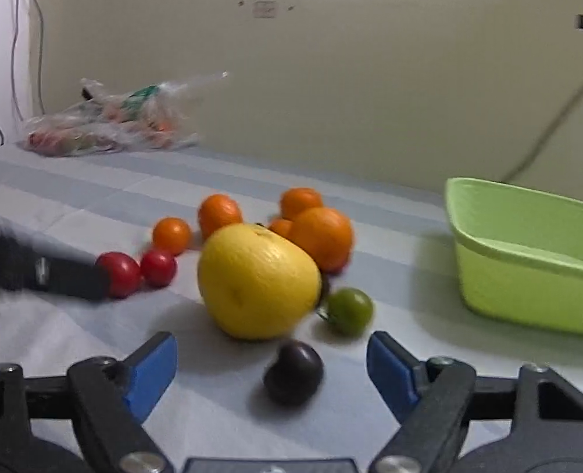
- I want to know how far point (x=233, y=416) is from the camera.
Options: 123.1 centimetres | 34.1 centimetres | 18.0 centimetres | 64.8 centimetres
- 18.0 centimetres
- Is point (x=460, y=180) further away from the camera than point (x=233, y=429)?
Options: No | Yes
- Yes
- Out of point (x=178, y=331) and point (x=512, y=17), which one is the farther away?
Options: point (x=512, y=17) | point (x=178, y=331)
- point (x=512, y=17)
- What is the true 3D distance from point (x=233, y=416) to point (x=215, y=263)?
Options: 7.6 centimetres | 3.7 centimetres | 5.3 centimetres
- 7.6 centimetres
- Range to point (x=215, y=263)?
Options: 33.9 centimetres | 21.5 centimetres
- 21.5 centimetres
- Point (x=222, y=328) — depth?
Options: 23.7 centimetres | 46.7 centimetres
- 23.7 centimetres
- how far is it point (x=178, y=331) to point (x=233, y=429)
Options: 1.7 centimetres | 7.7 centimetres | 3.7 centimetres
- 7.7 centimetres
